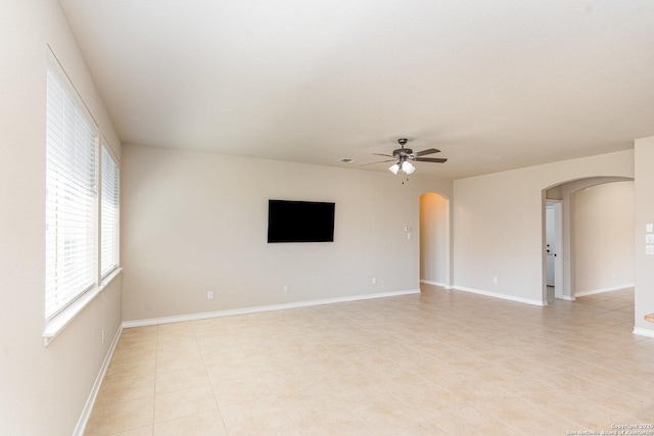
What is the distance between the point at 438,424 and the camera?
8.22 ft

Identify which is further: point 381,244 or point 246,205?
point 381,244

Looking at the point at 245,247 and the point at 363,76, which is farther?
the point at 245,247

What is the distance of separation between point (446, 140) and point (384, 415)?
11.6 ft

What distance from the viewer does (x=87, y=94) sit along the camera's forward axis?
2662 millimetres

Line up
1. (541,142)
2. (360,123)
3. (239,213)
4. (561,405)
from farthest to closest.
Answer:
(239,213)
(541,142)
(360,123)
(561,405)

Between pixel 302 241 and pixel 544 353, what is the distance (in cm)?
391

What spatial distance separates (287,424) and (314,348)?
156cm

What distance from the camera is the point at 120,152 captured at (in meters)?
4.77

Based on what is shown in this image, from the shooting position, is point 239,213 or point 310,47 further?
point 239,213

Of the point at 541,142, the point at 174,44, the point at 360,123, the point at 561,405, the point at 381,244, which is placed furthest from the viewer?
the point at 381,244

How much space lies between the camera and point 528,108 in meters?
3.47

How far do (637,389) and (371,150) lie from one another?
13.1 feet

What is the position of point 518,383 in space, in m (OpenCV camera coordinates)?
(1.78, 1.54, 3.15)

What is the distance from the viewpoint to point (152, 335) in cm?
449

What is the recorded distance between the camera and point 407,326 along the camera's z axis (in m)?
5.00

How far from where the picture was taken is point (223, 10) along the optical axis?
1.96m

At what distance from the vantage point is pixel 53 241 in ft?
6.59

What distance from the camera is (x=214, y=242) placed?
546 centimetres

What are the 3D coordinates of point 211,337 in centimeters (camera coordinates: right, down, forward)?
(-151, 156, 442)

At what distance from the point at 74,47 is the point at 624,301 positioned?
9247mm

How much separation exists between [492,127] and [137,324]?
18.0 feet

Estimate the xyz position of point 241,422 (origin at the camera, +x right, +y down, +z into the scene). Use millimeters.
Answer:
(-636, 1523, 2523)
